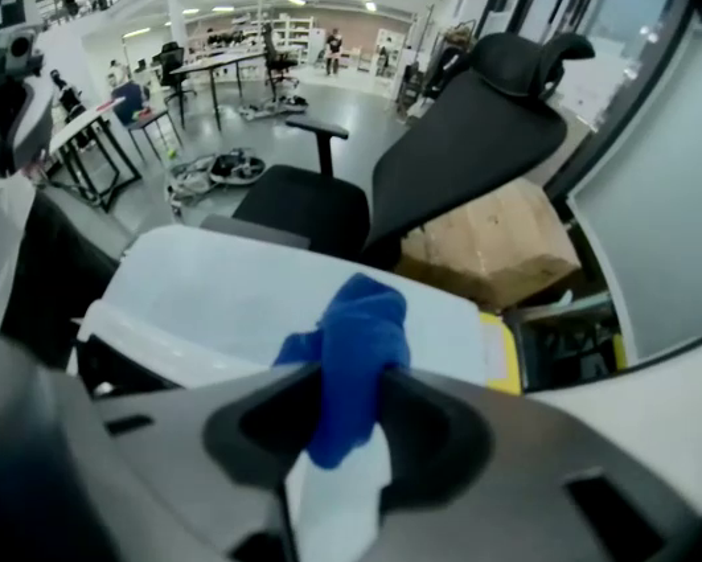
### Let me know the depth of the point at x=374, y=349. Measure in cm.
Approximately 10.3 cm

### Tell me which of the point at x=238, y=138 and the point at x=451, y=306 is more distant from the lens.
The point at x=238, y=138

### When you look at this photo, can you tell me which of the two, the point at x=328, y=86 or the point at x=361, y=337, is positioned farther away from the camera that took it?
The point at x=328, y=86

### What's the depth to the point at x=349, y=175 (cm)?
Approximately 161.2 cm

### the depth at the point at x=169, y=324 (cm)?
Approximately 20.3 cm

